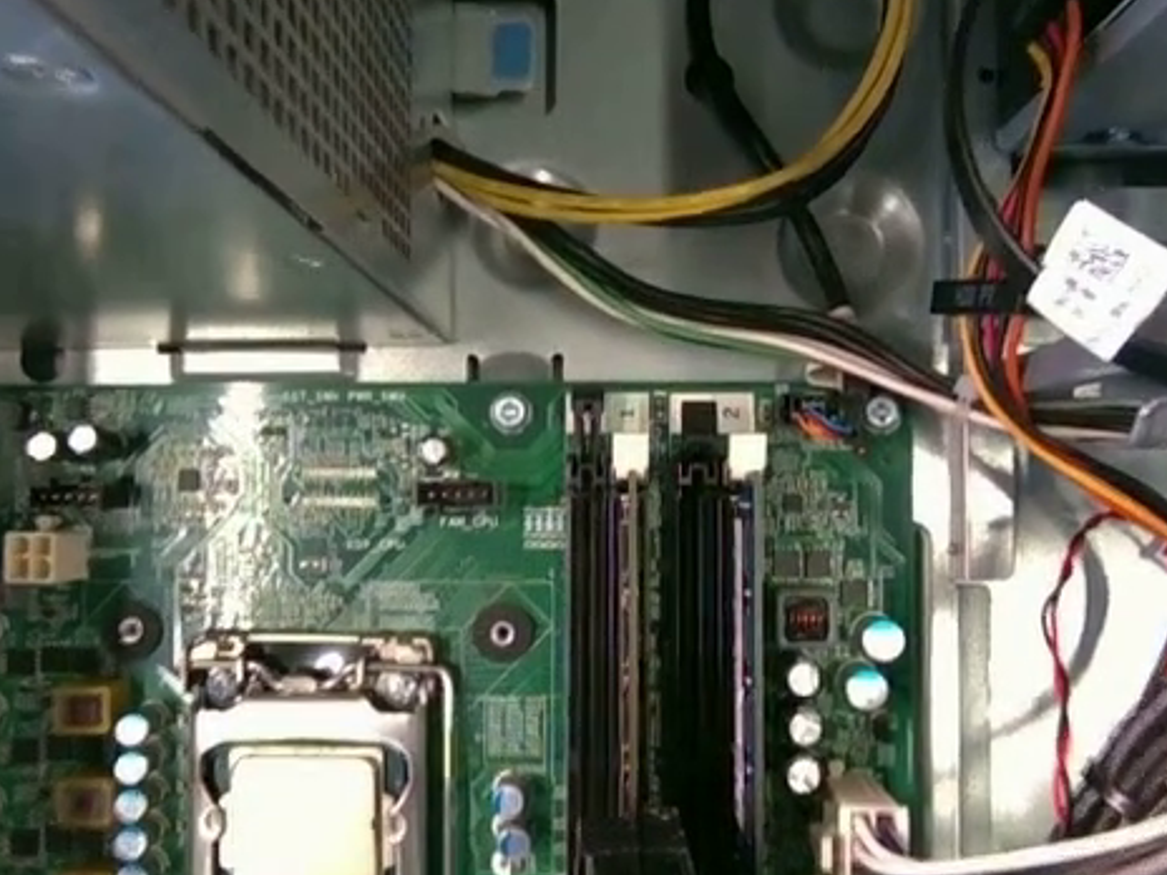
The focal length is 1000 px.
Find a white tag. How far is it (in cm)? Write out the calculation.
Position in the image: (1102, 280)
Edge pixels: (1048, 249), (1150, 313)
Span in the image = sqrt((1150 - 1048)^2 + (313 - 249)^2) = 120 px
Actual span ≈ 1.4 cm
Distance = focal length * actual span / span in the image = 1000 * 1.4 / 120 = 11.7 cm
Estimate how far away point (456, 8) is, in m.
0.210
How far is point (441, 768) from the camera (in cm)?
19.4
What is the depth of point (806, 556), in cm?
19.2
